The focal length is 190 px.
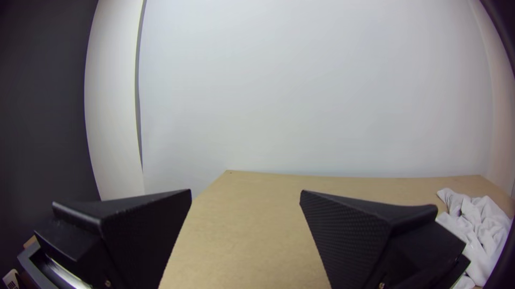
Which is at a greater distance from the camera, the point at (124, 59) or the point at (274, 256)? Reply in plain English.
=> Between the point at (124, 59) and the point at (274, 256), the one lying at greater depth is the point at (124, 59).
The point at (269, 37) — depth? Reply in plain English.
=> In camera coordinates, the point at (269, 37) has a depth of 50.8 centimetres.
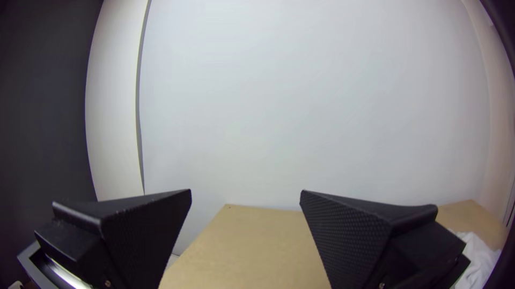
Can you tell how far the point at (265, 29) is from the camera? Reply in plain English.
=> The point at (265, 29) is at a depth of 53.5 centimetres.
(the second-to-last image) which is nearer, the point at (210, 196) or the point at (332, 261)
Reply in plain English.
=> Between the point at (210, 196) and the point at (332, 261), the lens is nearest to the point at (332, 261).
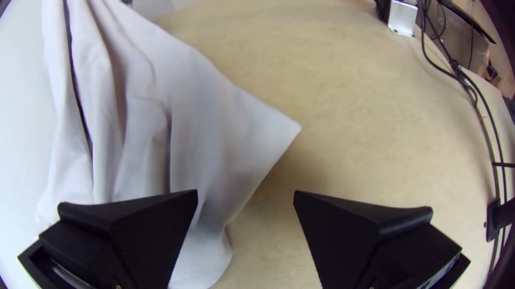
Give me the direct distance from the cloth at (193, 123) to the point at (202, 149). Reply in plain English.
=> The real-world distance between the cloth at (193, 123) and the point at (202, 149) is approximately 2.9 centimetres.
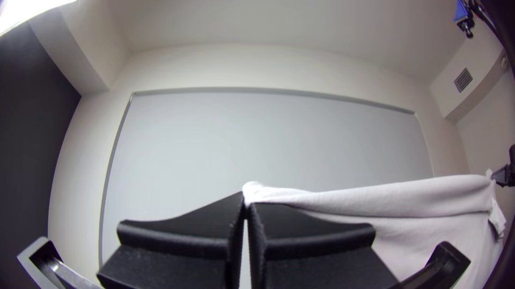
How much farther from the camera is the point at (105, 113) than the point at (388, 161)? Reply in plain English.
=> Compared with the point at (388, 161), the point at (105, 113) is farther from the lens by 14.0 centimetres.
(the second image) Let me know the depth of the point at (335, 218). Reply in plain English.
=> The point at (335, 218) appears at a camera distance of 6.9 centimetres.
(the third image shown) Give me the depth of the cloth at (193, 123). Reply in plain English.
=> Measured from the camera, the cloth at (193, 123) is 16.8 centimetres away.
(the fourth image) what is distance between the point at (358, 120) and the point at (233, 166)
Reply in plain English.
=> The distance from the point at (358, 120) to the point at (233, 166) is 69.2 centimetres.
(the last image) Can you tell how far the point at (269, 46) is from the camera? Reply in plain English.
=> The point at (269, 46) lies at roughly 109.2 centimetres from the camera.
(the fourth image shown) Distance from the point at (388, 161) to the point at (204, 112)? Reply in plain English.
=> In the real scene, the point at (204, 112) and the point at (388, 161) are separated by 96.6 centimetres, point to point.
